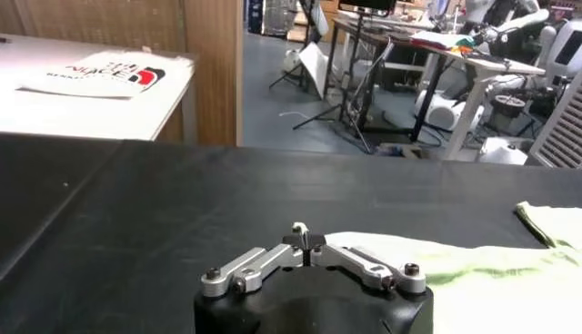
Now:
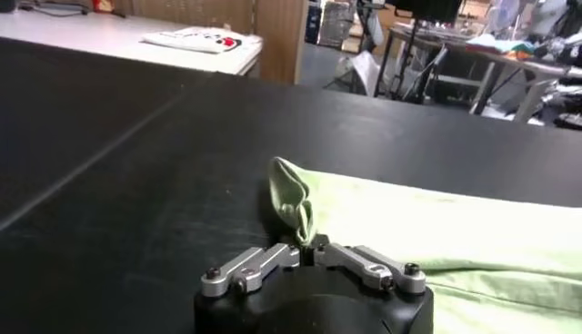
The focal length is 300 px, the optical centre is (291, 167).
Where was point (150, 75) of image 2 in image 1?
[18, 165]
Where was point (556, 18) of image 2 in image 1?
[488, 7]
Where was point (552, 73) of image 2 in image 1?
[494, 70]
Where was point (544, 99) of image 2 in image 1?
[486, 89]
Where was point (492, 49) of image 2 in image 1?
[437, 44]
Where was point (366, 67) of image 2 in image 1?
[314, 61]
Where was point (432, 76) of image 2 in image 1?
[379, 64]
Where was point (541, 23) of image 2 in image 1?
[475, 12]
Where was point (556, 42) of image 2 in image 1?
[489, 30]
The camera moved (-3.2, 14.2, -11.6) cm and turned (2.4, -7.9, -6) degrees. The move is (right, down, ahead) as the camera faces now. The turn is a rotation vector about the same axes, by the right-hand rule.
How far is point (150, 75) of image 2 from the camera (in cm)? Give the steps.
Match in image 1: (18, 165)
Lens distortion: small
With the camera's turn undone = (18, 165) rotated by (-2.4, 7.9, 6) degrees = (87, 154)
Shift in y = 154 − 75 = 79 px
Pixels from centre = 154 − 167 = -13 px
Depth = (focal length × move down − pixels from centre × move ahead) / shift = (300 × 14.2 − (-13) × (-11.6)) / 79 = (4260 − 150.8) / 79 = 4109.2 / 79 = 52.0 cm
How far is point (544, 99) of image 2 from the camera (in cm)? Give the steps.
Match in image 1: (486, 89)
Lens distortion: small
With the camera's turn undone = (486, 89) rotated by (-2.4, 7.9, 6) degrees = (556, 120)
Shift in y = 120 − 99 = 21 px
Pixels from centre = 120 − 167 = -47 px
Depth = (focal length × move down − pixels from centre × move ahead) / shift = (300 × 14.2 − (-47) × (-11.6)) / 21 = (4260 − 545.2) / 21 = 3714.8 / 21 = 176.9 cm
